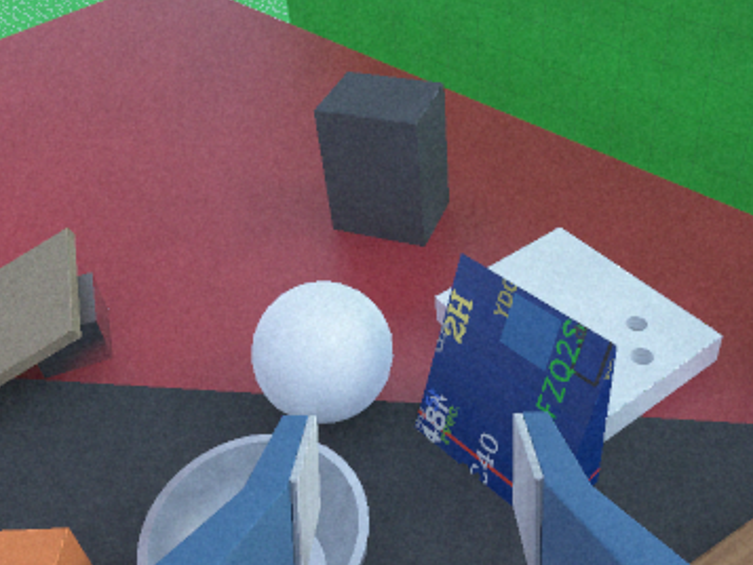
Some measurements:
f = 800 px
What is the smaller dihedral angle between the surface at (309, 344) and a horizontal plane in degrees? 37°
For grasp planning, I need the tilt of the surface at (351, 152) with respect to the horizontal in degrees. 90°
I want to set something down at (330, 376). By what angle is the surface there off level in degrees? 64°
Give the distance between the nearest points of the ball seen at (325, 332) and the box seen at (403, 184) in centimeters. 9 cm
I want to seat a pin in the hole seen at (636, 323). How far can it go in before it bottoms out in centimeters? 1 cm
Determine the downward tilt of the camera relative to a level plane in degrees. 42°
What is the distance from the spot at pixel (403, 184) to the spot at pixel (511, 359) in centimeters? 16 cm
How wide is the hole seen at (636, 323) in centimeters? 1 cm
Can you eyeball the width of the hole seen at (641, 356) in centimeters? 1 cm
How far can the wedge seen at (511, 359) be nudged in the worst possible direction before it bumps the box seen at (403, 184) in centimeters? 11 cm
